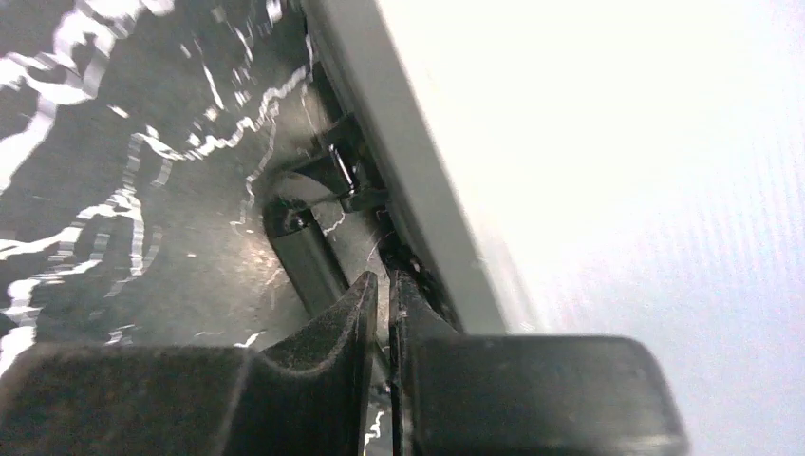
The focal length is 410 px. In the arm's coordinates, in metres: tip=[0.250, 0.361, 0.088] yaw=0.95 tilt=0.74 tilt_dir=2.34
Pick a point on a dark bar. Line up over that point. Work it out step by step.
Dark bar: at (313, 256)
Spot straight below the gripper: (365, 246)
Gap right in the picture ≈ -0.026 m
Gap up in the picture ≈ 0.001 m
Picture right, in the arm's axes = (cos(yaw), sin(yaw)) = (cos(0.95), sin(0.95)) = (0.582, 0.813)
Picture up, in the arm's axes = (-sin(yaw), cos(yaw)) = (-0.813, 0.582)
Move = gap right × picture right + gap up × picture up = -0.026 × (0.582, 0.813) + 0.001 × (-0.813, 0.582) = (-0.016, -0.021) m
Goal = tip + move = (0.250, 0.361) + (-0.016, -0.021) = (0.234, 0.340) m
Distance to move = √((-0.016)² + (-0.021)²) = 0.026 m
Lined up before the move (within 0.02 m)? 0.026 ≥ 0.02, so no
